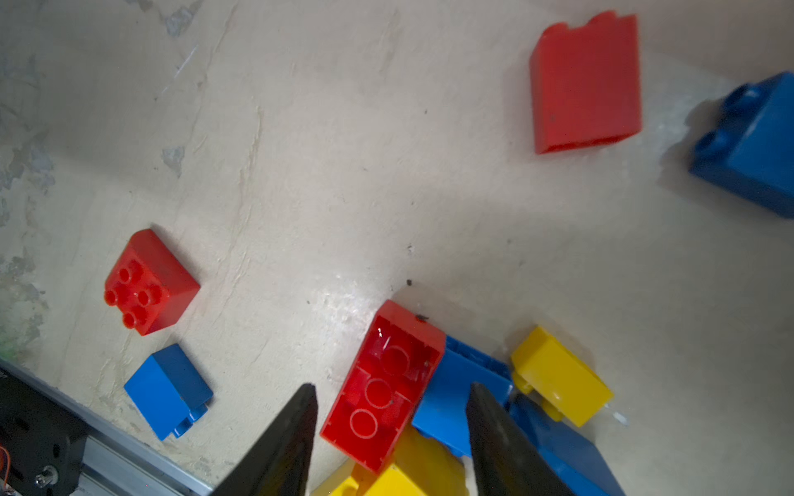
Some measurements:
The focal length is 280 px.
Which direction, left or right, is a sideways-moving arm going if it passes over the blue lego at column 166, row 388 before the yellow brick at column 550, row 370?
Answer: Right.
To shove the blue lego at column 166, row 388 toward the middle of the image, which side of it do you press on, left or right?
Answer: Left.
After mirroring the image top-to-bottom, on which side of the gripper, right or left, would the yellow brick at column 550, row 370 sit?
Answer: Right.
